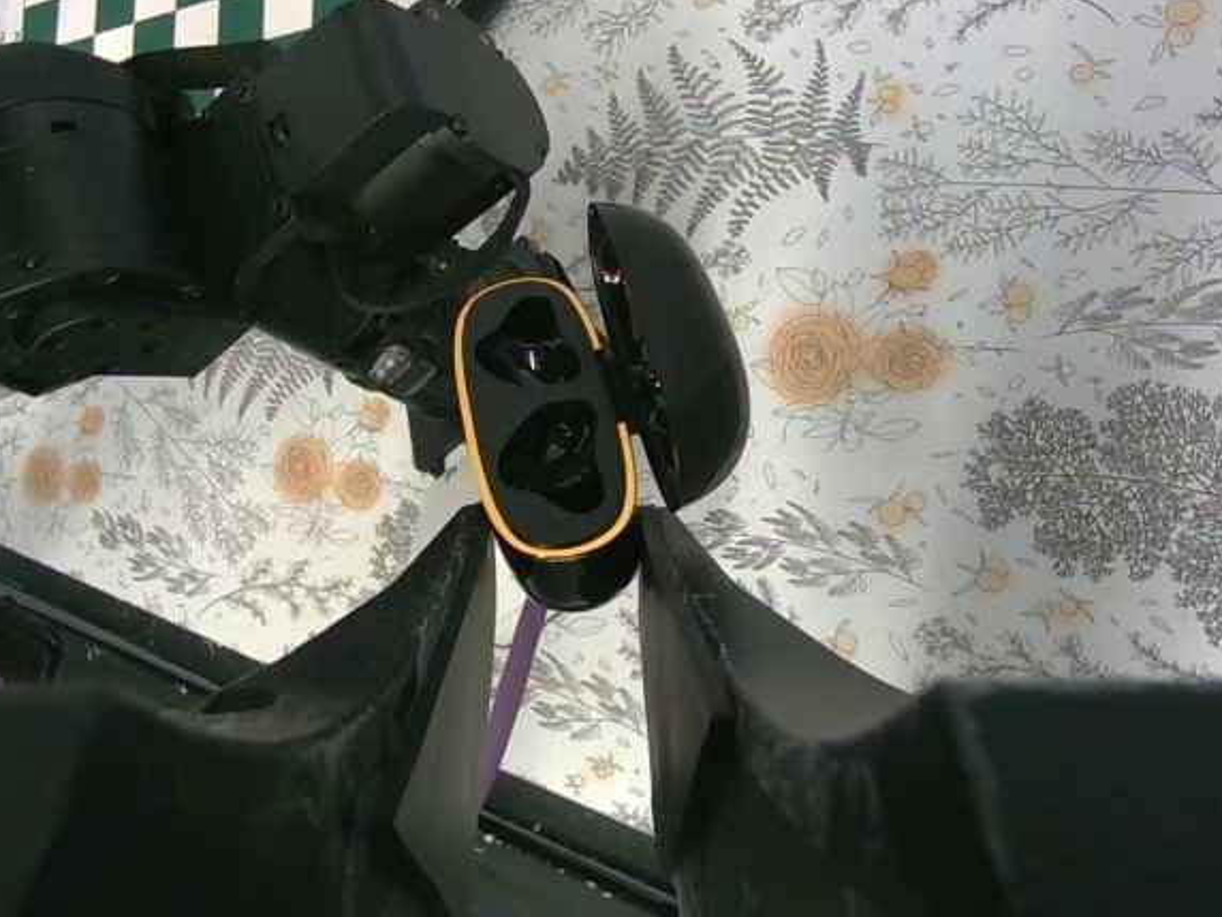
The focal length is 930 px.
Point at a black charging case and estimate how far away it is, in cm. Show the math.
Position in the image: (567, 392)
Endpoints: (482, 493), (721, 310)
Apparent size = √((721 − 482)² + (493 − 310)²) = 301 px
Real size ≈ 4.3 cm
Depth = focal length × real size / apparent size = 930 × 4.3 / 301 = 13.3 cm
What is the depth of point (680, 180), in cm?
45.6
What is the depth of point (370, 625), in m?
0.095
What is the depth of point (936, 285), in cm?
40.5
